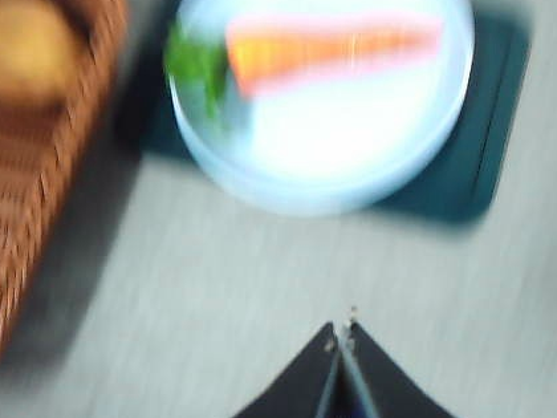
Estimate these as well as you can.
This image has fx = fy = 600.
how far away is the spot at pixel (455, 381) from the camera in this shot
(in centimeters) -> That's 34.5 centimeters.
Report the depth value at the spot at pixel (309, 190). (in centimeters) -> Roughly 38.7 centimeters from the viewpoint.
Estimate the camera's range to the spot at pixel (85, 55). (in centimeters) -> It's 41.4 centimeters away.
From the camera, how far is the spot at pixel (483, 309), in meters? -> About 0.352 meters from the camera.
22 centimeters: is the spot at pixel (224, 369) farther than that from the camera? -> yep
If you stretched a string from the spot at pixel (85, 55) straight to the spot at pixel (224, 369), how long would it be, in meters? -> Close to 0.225 meters.
